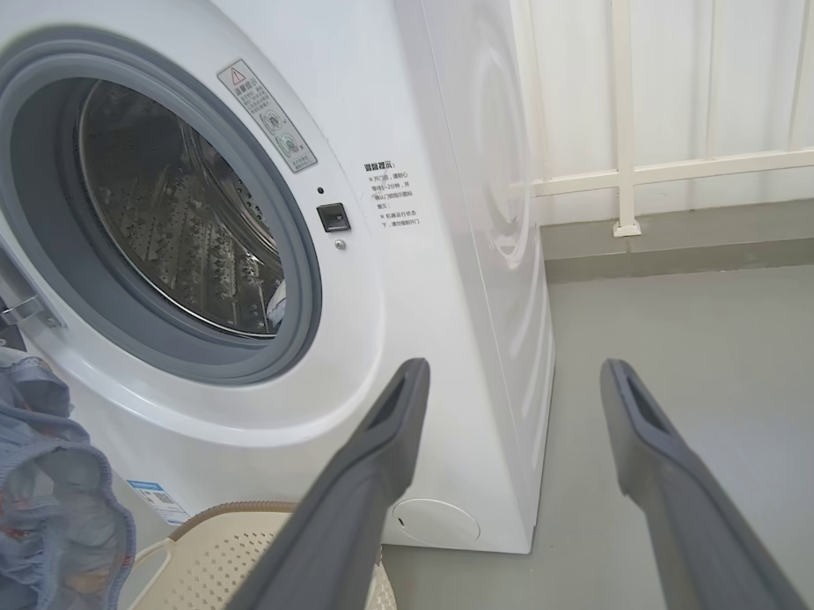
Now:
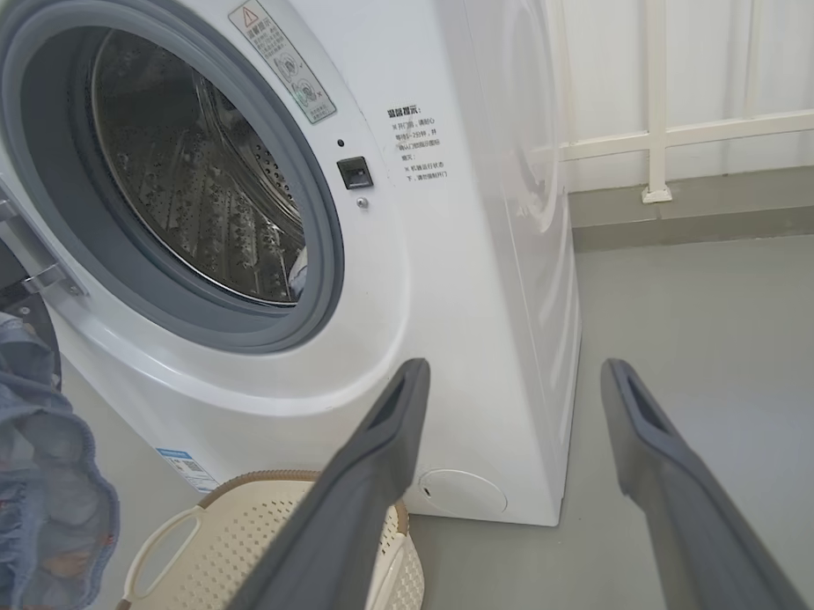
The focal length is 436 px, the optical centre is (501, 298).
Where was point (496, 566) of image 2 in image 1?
[469, 596]
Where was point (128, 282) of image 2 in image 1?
[107, 315]
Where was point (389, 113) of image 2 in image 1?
[366, 167]
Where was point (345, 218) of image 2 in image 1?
[323, 258]
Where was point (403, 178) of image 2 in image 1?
[378, 224]
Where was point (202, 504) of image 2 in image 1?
[173, 537]
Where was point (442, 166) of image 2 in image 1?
[414, 214]
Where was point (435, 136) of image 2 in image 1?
[408, 188]
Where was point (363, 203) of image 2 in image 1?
[340, 245]
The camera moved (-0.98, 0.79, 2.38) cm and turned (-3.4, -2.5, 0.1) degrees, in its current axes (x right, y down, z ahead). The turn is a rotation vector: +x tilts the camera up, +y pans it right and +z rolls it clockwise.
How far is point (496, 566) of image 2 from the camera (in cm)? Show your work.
In image 1: (469, 596)
Lens distortion: small
Without the rotation = (469, 596) rotated by (3.4, 2.5, -0.1) degrees = (489, 559)
Parallax in x = 489 − 496 = -7 px, too small to triangulate
Estimated depth ≈ 50.6 cm
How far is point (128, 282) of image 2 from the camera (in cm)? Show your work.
In image 1: (107, 315)
Lens distortion: too large to triangulate
Estimated depth ≈ 44.8 cm
